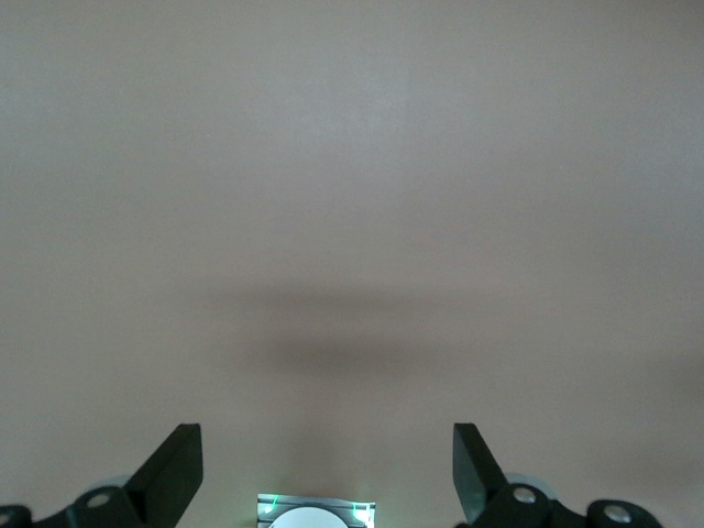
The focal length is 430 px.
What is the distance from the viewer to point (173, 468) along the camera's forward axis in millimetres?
127

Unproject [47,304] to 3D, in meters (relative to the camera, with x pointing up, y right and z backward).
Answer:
(-0.053, -0.464, -0.637)

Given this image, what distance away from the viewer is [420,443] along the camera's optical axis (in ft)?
2.216

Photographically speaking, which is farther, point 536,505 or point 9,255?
point 9,255

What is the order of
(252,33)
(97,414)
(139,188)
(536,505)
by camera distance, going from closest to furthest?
(536,505), (252,33), (139,188), (97,414)

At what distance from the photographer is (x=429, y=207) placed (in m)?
0.604

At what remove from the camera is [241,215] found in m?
0.608

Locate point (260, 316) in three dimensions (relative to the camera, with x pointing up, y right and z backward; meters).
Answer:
(-0.071, -0.142, -0.638)

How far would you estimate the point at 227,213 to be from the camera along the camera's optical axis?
0.609m

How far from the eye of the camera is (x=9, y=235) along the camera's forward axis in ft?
2.028

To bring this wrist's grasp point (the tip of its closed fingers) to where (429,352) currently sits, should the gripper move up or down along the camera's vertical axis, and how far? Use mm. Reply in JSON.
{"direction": "down", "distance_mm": 65}

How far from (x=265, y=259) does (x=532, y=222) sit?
387 millimetres

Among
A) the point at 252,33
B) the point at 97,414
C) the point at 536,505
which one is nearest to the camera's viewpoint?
the point at 536,505

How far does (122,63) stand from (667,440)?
983 millimetres

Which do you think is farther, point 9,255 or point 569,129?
point 9,255

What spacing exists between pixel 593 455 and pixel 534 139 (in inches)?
19.91

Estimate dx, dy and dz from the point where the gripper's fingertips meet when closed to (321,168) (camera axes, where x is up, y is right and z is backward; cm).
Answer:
(20.2, -3.7, -43.1)

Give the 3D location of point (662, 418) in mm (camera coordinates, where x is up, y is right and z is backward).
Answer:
(-235, 482, -663)

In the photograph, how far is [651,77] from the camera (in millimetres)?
567

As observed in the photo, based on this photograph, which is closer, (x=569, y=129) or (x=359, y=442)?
(x=569, y=129)

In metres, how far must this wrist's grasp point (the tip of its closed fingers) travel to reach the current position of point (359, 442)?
0.556

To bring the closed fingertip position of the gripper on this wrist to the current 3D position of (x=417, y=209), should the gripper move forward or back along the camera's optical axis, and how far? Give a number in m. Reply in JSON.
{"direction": "forward", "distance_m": 0.440}

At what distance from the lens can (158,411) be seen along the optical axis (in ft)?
2.198

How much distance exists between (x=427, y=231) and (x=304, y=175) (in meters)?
0.191

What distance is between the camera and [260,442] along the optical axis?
0.678 meters

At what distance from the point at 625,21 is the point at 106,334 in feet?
2.800

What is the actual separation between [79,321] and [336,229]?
1.364ft
